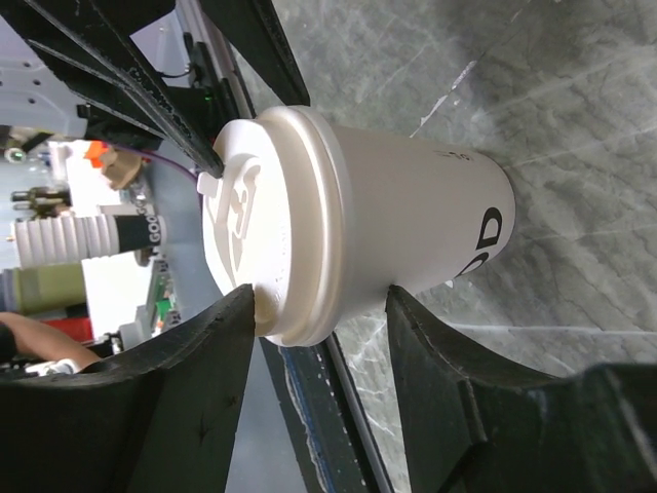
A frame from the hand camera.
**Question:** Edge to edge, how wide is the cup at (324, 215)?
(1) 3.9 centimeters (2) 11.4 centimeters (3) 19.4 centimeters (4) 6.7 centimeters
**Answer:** 4

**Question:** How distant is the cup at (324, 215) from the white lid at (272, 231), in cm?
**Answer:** 2.1 centimeters.

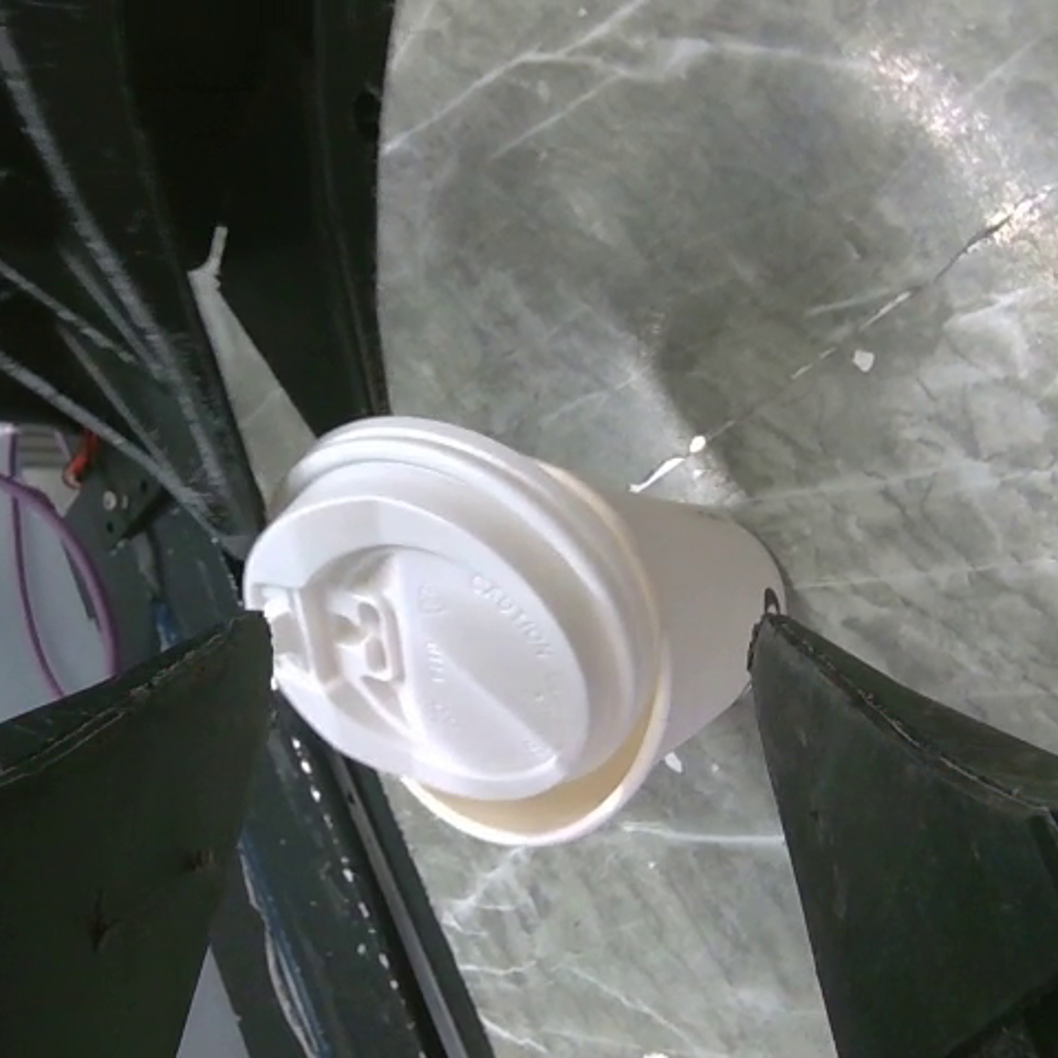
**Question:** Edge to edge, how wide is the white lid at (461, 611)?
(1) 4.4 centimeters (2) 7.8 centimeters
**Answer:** 2

